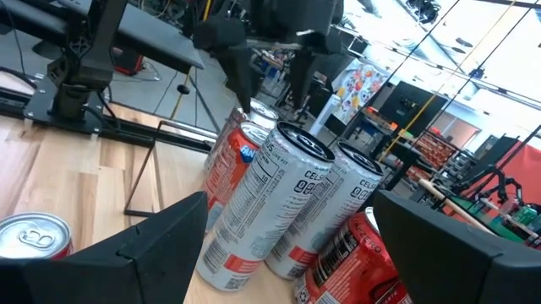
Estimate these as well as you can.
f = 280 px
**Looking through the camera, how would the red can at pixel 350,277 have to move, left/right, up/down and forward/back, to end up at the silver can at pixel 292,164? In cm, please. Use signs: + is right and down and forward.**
[-5.3, -9.8, -3.4]

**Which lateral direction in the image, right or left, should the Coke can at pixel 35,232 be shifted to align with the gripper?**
right

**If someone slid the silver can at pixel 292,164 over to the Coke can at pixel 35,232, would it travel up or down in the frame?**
down

